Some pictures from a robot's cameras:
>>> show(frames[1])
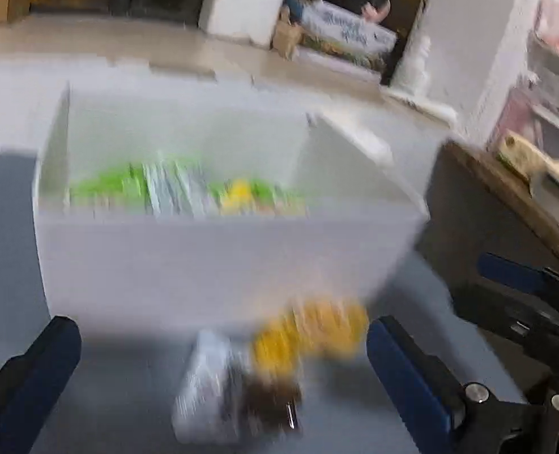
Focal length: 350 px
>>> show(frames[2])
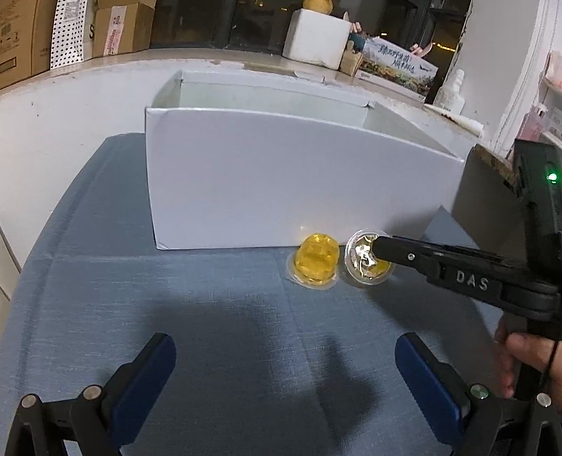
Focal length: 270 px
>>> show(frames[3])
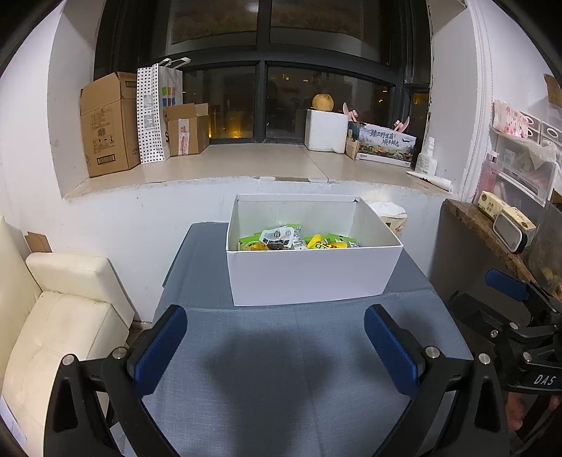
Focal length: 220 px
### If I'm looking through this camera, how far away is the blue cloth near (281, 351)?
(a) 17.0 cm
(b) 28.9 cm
(b) 28.9 cm

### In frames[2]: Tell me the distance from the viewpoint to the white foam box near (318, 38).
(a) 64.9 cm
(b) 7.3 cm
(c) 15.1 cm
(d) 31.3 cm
(a) 64.9 cm

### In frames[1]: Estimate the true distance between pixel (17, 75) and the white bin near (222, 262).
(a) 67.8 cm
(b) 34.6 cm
(b) 34.6 cm

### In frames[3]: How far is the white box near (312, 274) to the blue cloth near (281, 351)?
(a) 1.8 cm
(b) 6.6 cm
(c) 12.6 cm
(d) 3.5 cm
(c) 12.6 cm

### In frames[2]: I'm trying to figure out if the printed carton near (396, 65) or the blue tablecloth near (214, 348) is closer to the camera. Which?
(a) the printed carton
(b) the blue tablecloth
(b) the blue tablecloth

